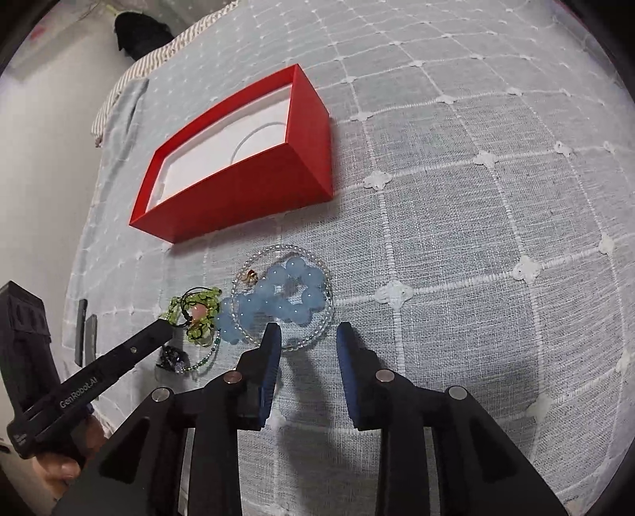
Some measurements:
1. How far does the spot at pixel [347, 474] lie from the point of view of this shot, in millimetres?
90 mm
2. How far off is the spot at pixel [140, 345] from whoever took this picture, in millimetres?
136 mm
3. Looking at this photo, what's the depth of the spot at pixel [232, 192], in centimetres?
14 cm
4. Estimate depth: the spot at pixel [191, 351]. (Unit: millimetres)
166 mm
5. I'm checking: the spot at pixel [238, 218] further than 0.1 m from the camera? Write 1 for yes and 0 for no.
1
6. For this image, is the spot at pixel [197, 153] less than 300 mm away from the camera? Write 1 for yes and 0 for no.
1
